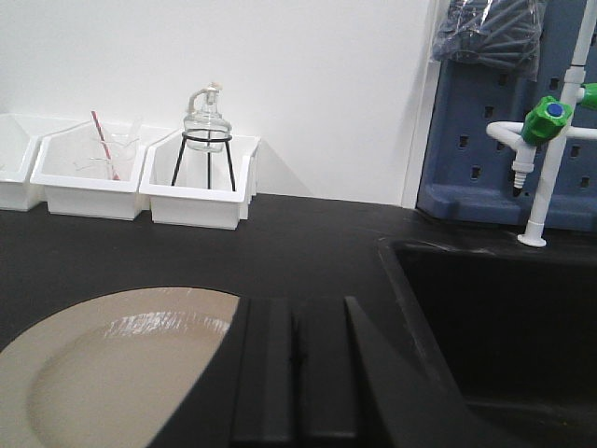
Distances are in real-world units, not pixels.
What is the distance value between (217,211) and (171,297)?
289 millimetres

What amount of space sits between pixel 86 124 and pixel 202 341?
57.9 centimetres

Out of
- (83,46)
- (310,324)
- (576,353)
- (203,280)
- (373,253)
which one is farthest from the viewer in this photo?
(83,46)

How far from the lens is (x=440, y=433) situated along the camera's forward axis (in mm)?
65

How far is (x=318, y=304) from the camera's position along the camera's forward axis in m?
0.110

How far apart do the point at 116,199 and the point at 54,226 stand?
0.090 m

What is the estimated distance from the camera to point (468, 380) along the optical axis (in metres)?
0.781

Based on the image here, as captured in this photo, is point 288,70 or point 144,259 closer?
point 144,259

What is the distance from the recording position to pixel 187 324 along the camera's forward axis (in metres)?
0.400

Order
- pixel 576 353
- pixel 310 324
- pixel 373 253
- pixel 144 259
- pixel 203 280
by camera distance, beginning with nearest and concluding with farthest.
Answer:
1. pixel 310 324
2. pixel 203 280
3. pixel 144 259
4. pixel 373 253
5. pixel 576 353

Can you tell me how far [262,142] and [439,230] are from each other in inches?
14.36

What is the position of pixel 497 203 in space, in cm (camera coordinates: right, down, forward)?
(35.2, -1.1, 82.3)

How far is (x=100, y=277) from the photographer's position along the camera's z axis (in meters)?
0.540

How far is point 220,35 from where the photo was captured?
829mm

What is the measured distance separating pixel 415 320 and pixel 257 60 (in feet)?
1.809

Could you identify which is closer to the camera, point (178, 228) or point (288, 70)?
point (178, 228)

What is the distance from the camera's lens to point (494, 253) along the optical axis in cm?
72.5

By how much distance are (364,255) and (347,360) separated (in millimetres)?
586

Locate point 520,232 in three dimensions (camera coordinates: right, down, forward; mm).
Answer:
(384, 41, 808)

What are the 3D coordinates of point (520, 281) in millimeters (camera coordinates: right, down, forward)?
(345, 112, 724)

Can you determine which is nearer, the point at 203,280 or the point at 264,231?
the point at 203,280

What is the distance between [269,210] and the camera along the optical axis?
0.818 m

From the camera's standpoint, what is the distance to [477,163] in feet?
2.846
